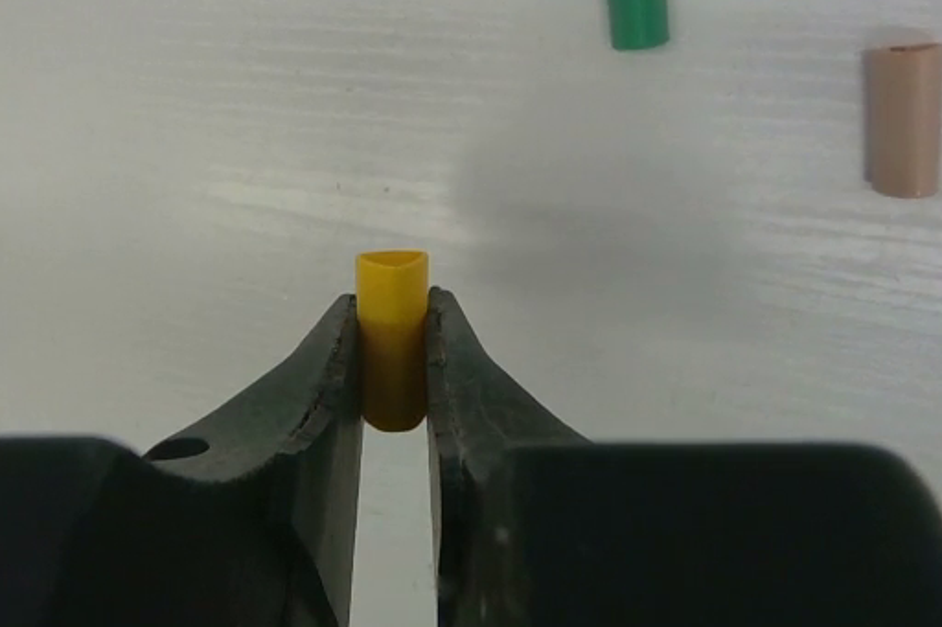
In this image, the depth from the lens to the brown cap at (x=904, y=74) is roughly 0.14 metres.
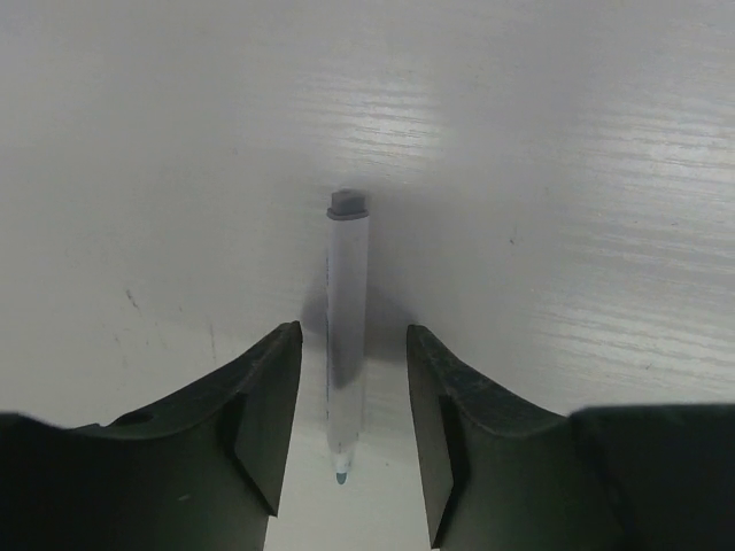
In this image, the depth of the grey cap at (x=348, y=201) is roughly 0.14 metres.
